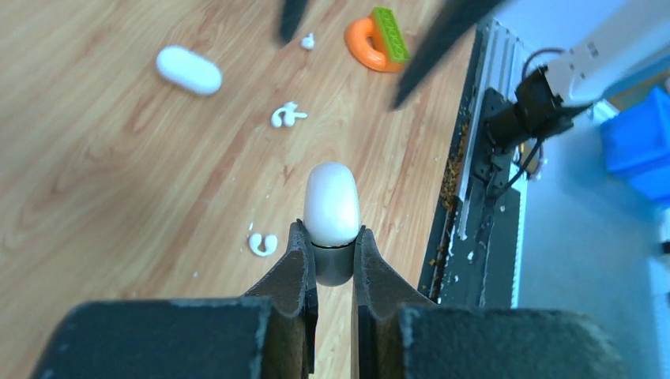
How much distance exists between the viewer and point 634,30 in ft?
1.144

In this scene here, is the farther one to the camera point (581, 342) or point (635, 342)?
point (635, 342)

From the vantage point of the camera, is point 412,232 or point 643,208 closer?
point 412,232

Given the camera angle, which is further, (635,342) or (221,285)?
(635,342)

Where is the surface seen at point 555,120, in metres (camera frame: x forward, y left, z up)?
(0.463, -0.293, 0.099)

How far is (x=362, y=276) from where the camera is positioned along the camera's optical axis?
0.091 metres

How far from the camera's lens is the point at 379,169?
1.491ft

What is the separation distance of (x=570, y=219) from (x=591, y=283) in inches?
4.35

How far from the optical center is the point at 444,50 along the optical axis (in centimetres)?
12.3

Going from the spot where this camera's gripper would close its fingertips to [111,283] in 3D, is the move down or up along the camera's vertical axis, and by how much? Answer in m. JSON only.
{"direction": "down", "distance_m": 0.060}

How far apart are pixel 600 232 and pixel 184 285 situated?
0.696 metres

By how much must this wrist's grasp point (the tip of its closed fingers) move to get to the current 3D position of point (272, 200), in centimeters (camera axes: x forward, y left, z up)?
(22.7, 7.3, 0.8)

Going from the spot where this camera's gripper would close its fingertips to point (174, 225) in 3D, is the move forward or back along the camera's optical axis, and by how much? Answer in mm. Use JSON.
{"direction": "forward", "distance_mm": 176}

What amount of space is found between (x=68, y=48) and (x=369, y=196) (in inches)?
13.97

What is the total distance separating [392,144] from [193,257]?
0.963 feet

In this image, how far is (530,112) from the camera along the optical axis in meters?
0.485

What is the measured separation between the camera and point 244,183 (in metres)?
0.369

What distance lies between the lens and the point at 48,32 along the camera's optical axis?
334mm

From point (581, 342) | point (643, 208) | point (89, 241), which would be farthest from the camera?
point (643, 208)

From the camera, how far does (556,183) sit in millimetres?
617

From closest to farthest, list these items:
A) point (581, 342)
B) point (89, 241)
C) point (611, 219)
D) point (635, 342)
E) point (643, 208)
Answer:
point (581, 342), point (89, 241), point (635, 342), point (611, 219), point (643, 208)

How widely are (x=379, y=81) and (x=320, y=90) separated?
0.105 meters

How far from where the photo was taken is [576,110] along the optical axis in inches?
17.58

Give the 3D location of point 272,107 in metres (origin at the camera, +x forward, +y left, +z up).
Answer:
(0.416, 0.083, 0.103)

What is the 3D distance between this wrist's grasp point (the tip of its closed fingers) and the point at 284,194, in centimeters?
24.4

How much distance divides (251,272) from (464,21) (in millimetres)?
296

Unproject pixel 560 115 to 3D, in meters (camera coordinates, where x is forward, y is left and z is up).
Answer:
(0.456, -0.296, 0.104)
